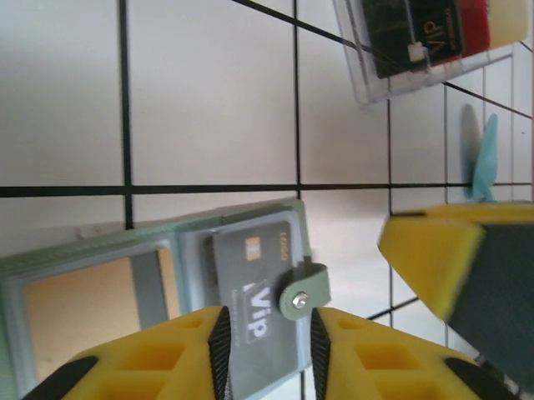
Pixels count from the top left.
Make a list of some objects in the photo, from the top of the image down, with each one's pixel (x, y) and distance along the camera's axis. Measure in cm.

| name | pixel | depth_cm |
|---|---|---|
| black VIP card | [436, 24] | 20.8 |
| clear plastic card case | [393, 48] | 22.3 |
| light blue plastic object | [486, 168] | 35.6 |
| gray VIP card | [250, 263] | 16.9 |
| green card holder | [18, 375] | 11.3 |

